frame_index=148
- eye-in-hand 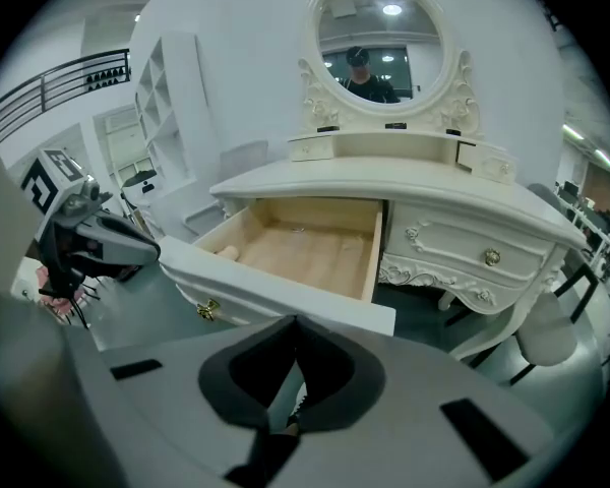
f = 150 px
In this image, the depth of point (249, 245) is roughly 0.37 m.
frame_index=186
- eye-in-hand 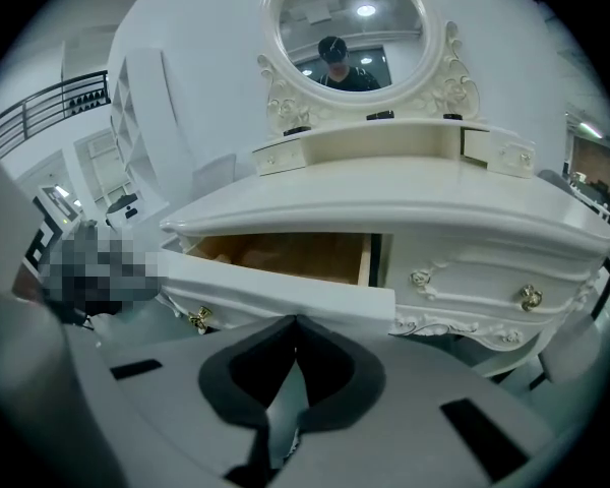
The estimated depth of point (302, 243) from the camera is 0.33 m.
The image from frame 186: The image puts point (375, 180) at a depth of 0.17 m.
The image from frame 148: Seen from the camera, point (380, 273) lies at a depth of 0.32 m.
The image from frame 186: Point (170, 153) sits 0.65 m from the camera.
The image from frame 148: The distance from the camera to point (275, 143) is 0.68 m.
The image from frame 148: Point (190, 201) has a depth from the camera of 0.82 m.
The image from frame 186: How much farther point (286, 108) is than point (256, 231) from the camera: 0.21 m.
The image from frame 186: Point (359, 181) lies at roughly 0.18 m from the camera.
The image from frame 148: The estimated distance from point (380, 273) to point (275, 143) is 0.74 m.
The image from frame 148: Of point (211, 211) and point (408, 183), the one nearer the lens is point (408, 183).
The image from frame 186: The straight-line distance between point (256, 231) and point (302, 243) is 0.17 m.
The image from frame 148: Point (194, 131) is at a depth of 0.70 m.
